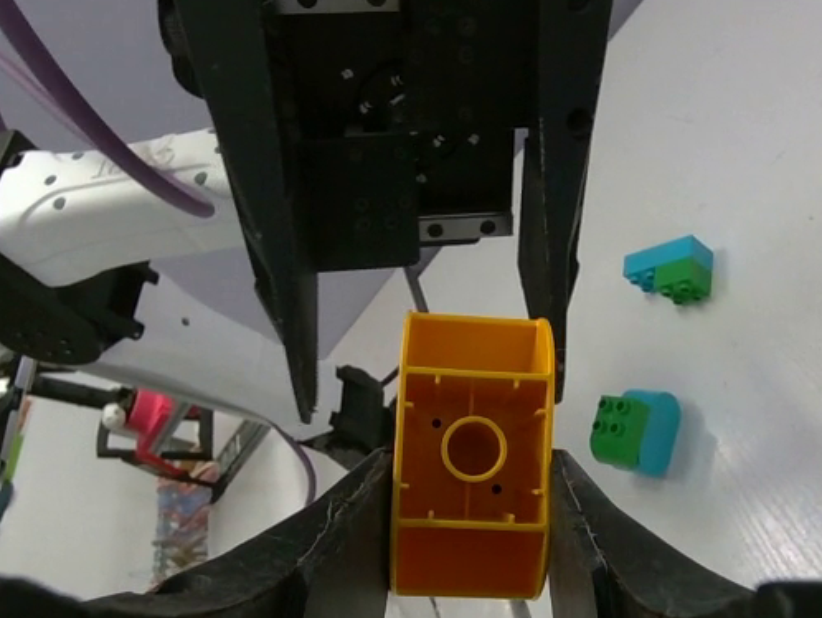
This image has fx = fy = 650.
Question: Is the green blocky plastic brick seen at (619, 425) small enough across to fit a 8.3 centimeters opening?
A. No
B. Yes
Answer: B

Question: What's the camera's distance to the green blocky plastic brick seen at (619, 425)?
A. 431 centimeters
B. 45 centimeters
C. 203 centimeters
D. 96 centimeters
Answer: B

